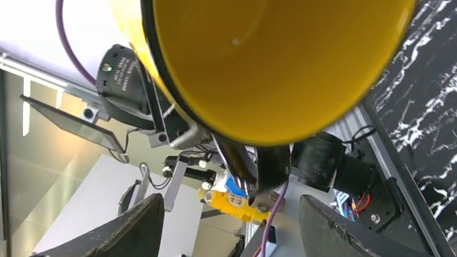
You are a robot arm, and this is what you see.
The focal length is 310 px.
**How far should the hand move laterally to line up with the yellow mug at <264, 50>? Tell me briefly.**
From here, 1.6 centimeters to the right.

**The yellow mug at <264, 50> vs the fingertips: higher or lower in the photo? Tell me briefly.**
In the photo, the yellow mug at <264, 50> appears higher than the fingertips.

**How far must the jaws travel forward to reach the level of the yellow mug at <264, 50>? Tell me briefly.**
The yellow mug at <264, 50>: 4.7 centimeters.

